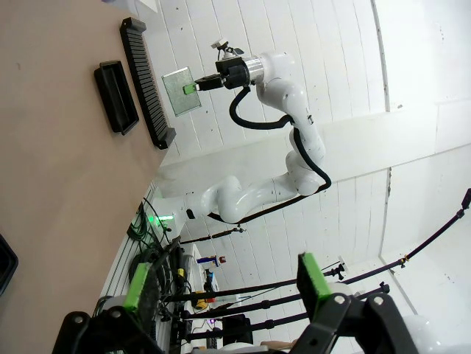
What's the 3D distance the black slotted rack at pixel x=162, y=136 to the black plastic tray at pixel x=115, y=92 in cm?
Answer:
31.1 centimetres
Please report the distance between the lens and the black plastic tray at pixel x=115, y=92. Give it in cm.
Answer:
64.0 centimetres
